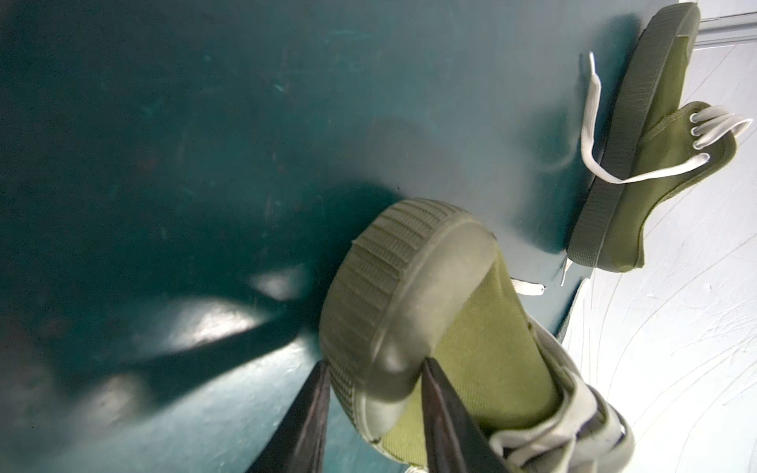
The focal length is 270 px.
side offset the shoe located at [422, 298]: right by 0.5 inches
